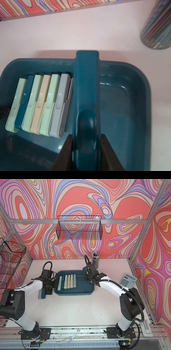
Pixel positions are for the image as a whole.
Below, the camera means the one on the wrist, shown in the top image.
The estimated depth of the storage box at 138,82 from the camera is 17.6 cm.
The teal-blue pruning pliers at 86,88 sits 8.2 cm from the camera.
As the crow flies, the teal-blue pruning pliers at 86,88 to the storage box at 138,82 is 13.6 cm.
